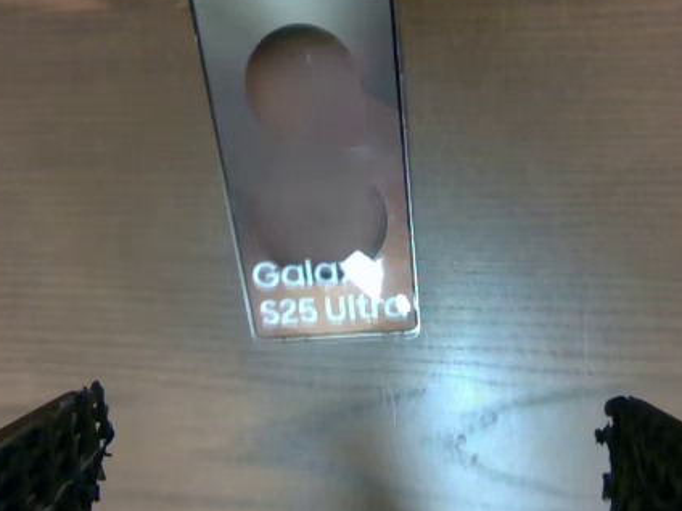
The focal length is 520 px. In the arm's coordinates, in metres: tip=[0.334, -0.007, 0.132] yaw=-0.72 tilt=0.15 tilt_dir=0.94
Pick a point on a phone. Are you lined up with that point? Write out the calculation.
Phone: at (293, 8)
Spot straight below the gripper: (369, 224)
Gap right in the picture ≈ -0.029 m
Gap up in the picture ≈ 0.085 m
Picture right, in the arm's axes = (cos(yaw), sin(yaw)) = (cos(-0.72), sin(-0.72)) = (0.752, -0.659)
Picture up, in the arm's axes = (-sin(yaw), cos(yaw)) = (0.659, 0.752)
Move = gap right × picture right + gap up × picture up = -0.029 × (0.752, -0.659) + 0.085 × (0.659, 0.752) = (0.034, 0.083) m
Target = tip + move = (0.334, -0.007) + (0.034, 0.083) = (0.368, 0.076) m
Distance to move = √(0.034² + 0.083²) = 0.090 m
Lined up (within 0.02 m)? 0.090 ≥ 0.02, so no
